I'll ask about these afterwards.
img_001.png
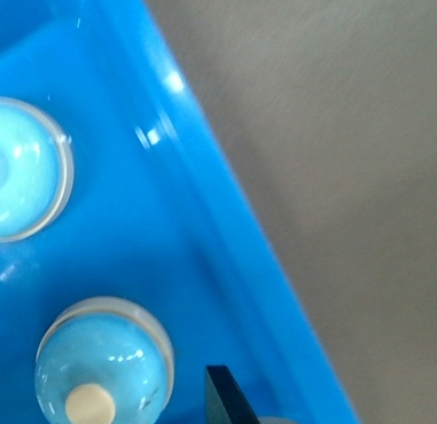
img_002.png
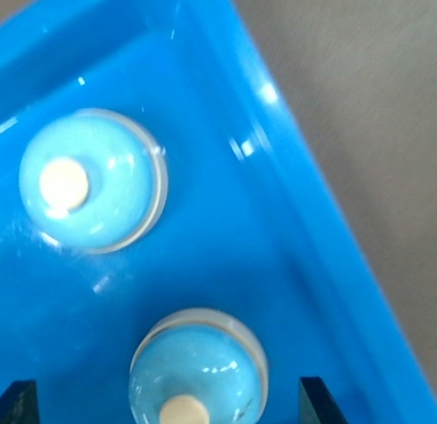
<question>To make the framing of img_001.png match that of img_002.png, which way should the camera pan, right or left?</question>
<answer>Left</answer>
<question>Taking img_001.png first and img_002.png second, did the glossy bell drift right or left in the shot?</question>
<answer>Right</answer>
